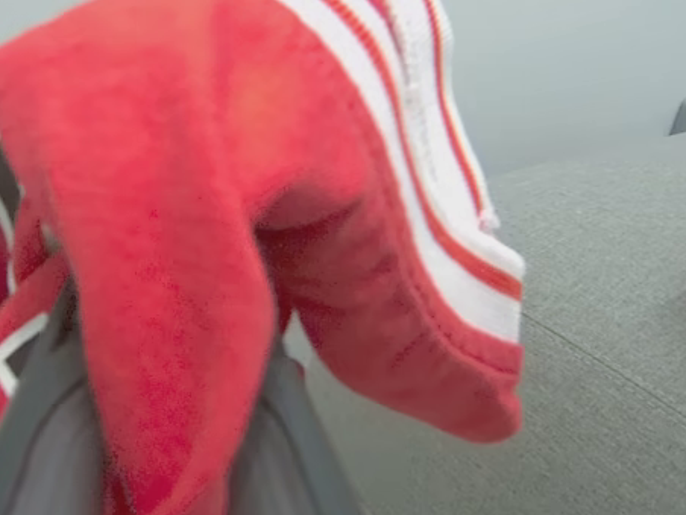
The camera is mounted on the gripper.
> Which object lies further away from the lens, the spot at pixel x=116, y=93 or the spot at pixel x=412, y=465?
The spot at pixel x=412, y=465.
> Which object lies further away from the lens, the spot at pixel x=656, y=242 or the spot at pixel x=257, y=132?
The spot at pixel x=656, y=242.
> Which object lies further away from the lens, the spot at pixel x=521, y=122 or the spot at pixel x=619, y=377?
The spot at pixel x=521, y=122.
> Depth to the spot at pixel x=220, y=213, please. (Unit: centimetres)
~6.8 cm.
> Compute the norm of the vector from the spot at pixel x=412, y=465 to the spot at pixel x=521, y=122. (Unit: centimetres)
~72.2 cm.
